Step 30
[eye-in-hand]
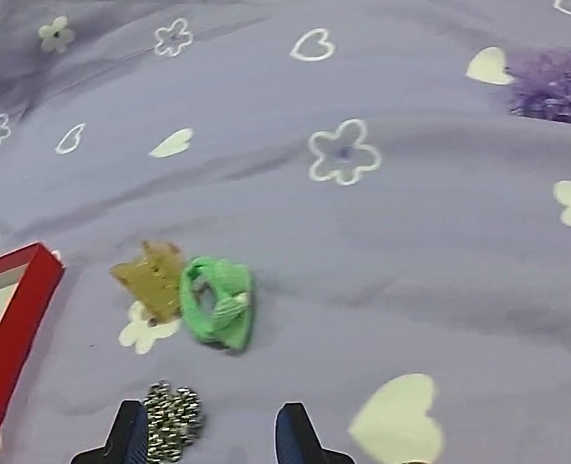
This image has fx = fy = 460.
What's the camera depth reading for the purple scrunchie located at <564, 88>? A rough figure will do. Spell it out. Two hundred sixteen millimetres.
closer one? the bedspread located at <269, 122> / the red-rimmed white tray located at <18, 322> The red-rimmed white tray.
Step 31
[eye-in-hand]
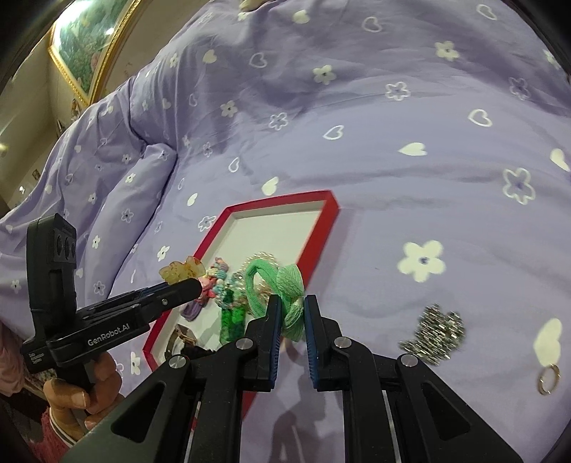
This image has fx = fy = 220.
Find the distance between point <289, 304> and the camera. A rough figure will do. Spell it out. One hundred seventeen millimetres.
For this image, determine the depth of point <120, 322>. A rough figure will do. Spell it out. Ninety-eight millimetres.
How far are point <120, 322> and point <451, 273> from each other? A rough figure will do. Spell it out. Two hundred forty millimetres.
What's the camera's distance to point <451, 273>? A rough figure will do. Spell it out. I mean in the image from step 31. One hundred forty-two millimetres.
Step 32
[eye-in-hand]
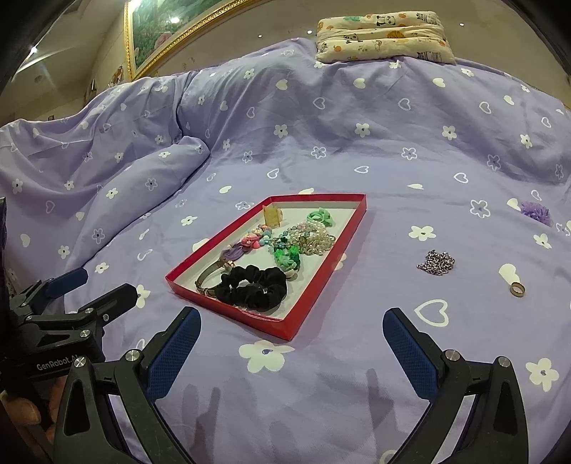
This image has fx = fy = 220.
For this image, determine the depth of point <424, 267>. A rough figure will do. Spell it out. Two hundred twenty-six millimetres.
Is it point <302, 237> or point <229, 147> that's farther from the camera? Point <229, 147>.
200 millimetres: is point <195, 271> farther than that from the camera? Yes.
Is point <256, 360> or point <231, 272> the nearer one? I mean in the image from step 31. Point <256, 360>.
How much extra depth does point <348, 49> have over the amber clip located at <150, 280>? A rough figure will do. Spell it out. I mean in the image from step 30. One hundred thirteen millimetres.
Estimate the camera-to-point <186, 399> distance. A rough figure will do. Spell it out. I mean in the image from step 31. Fifty-five millimetres.
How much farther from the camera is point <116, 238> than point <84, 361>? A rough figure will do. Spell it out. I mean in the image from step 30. Sixty-three millimetres.
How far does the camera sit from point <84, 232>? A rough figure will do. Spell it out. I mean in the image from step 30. Three hundred twenty-five millimetres.
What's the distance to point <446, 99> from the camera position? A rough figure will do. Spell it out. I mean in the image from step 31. Two hundred twenty-three millimetres.
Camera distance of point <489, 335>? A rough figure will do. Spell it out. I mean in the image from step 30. One hundred seventy-one millimetres.
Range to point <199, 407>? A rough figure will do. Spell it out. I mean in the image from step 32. One hundred twenty-four millimetres.
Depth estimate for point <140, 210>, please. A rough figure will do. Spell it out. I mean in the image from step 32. Five hundred eighty-two millimetres.
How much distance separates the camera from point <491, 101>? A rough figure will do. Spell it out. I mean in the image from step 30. Two hundred sixty-nine millimetres.
